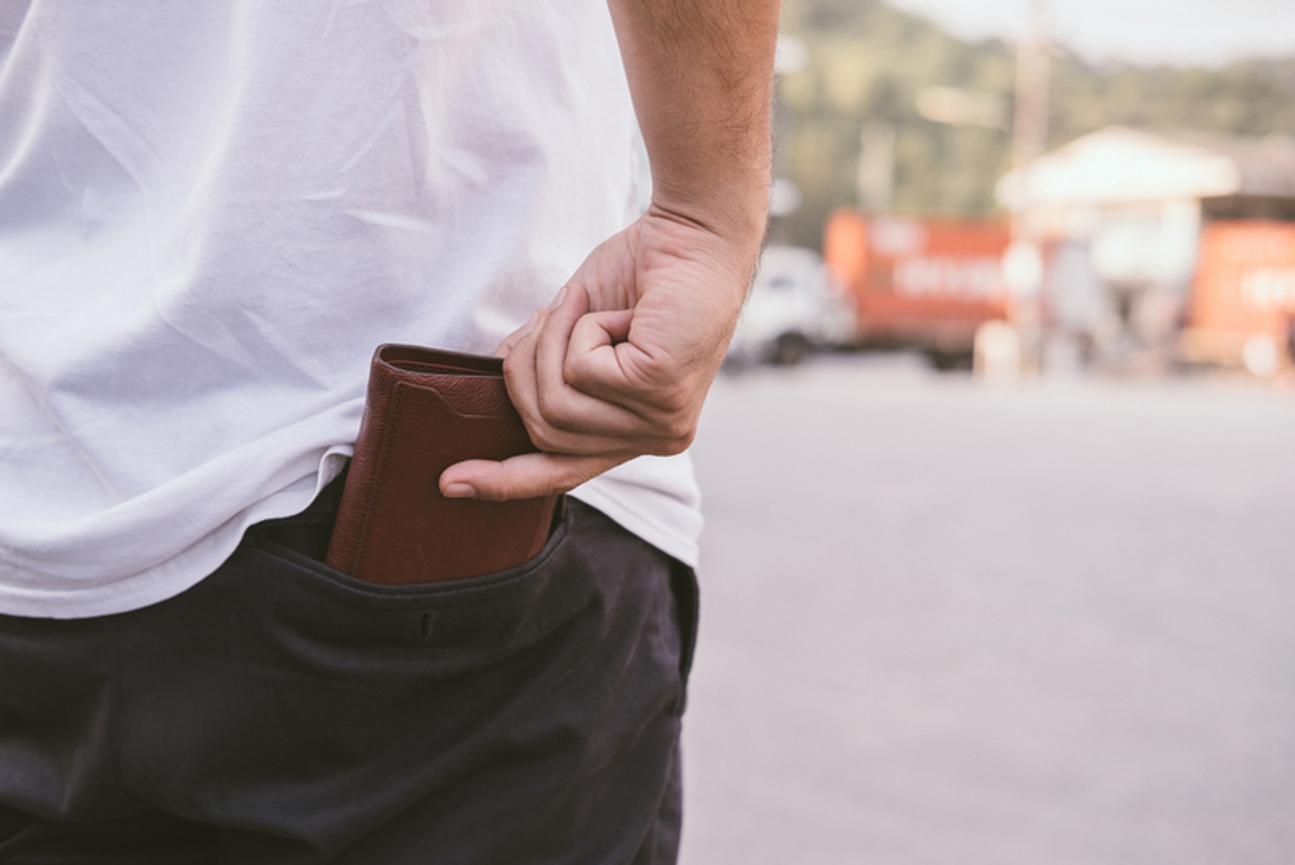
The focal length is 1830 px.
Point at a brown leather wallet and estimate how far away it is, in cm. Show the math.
Position in the image: (413, 464)
Edge pixels: (423, 582), (442, 352)
Size in pixels = √((442 − 423)² + (582 − 352)²) = 231 px
True size ≈ 10.8 cm
Depth = focal length × true size / size in pixels = 1830 × 10.8 / 231 = 85.6 cm
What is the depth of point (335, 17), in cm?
86.2
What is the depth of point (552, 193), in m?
0.907
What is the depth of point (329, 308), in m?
0.875
